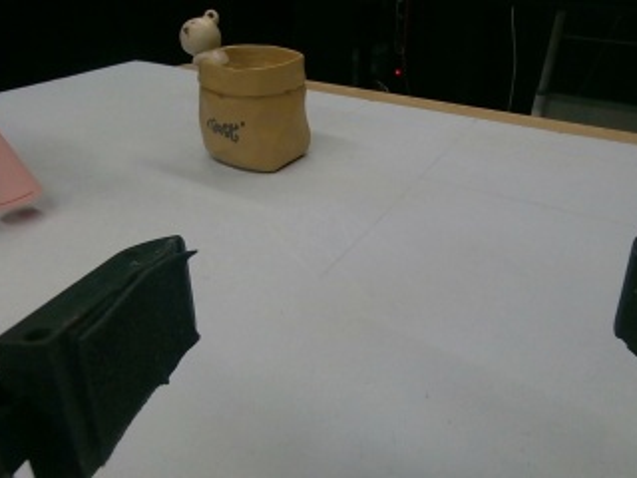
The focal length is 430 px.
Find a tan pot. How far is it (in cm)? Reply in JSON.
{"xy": [251, 92], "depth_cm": 29.0}
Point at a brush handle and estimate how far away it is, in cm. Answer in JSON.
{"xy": [6, 184], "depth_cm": 25.5}
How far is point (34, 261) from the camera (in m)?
0.235
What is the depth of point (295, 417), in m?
0.160
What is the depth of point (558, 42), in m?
1.447
